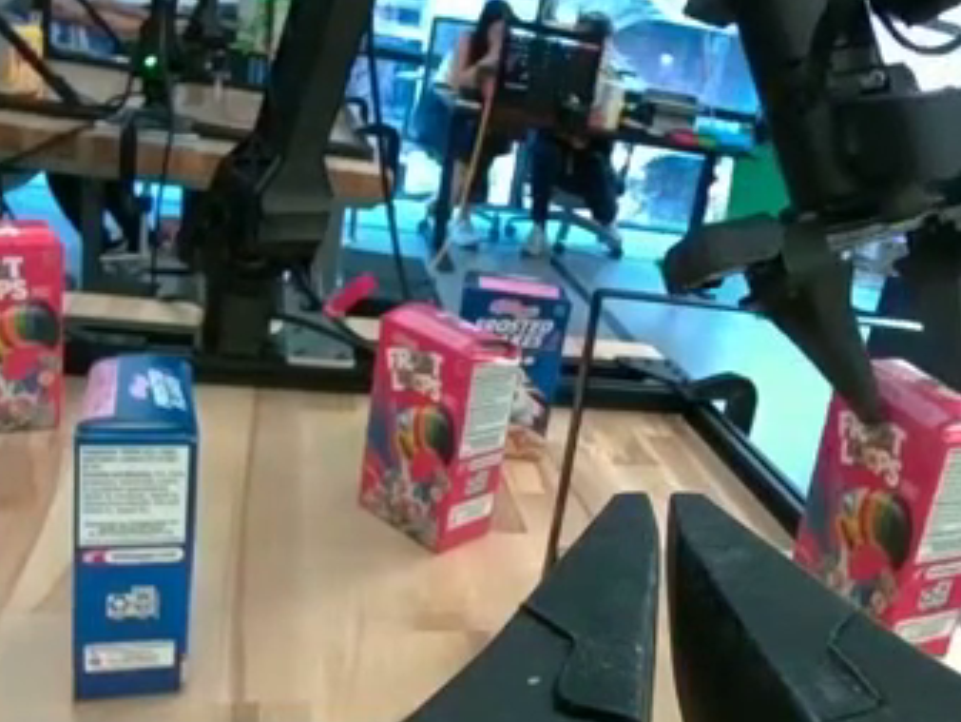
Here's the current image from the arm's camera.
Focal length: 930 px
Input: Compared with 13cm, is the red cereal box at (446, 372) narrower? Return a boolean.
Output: true
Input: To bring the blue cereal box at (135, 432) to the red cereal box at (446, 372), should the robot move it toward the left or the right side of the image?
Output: right
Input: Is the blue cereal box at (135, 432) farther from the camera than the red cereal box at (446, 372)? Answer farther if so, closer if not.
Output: closer
